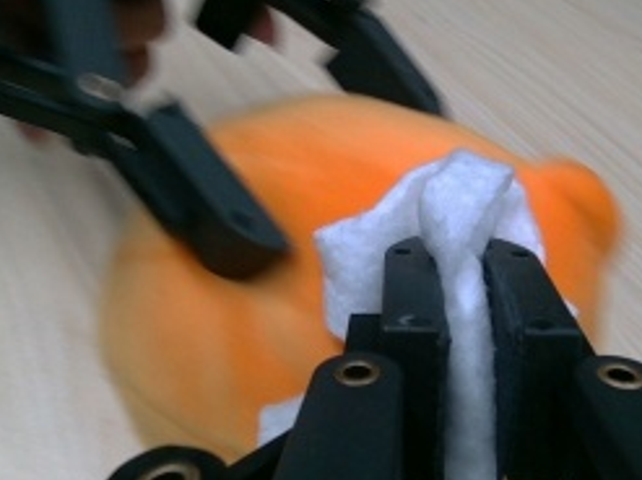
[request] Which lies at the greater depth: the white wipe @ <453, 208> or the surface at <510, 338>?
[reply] white wipe @ <453, 208>
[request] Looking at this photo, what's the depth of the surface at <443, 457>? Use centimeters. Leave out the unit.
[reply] 8.3
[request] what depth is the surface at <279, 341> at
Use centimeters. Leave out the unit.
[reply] 11.3
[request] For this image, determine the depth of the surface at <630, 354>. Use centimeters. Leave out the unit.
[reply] 22.4
